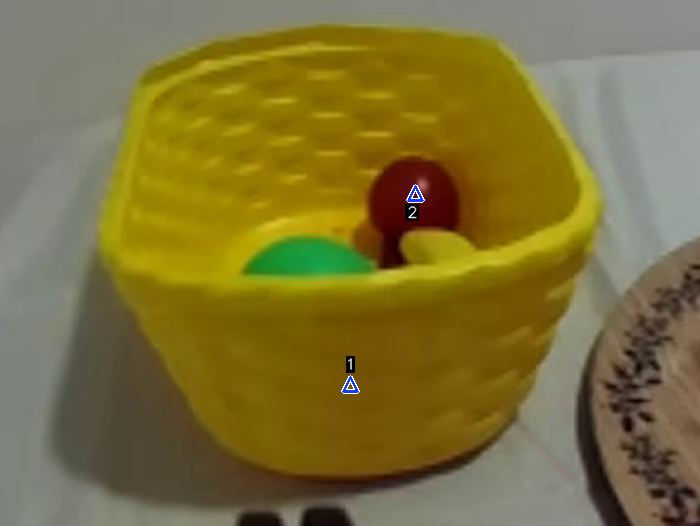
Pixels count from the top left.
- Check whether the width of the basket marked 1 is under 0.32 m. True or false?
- true
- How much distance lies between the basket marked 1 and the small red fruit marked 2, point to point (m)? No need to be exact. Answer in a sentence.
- The vector from the basket marked 1 to the small red fruit marked 2 has a length of 0.17 m.
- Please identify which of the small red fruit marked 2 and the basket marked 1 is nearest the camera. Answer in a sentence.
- Out of the small red fruit marked 2 and the basket marked 1, closest to the camera is the basket.
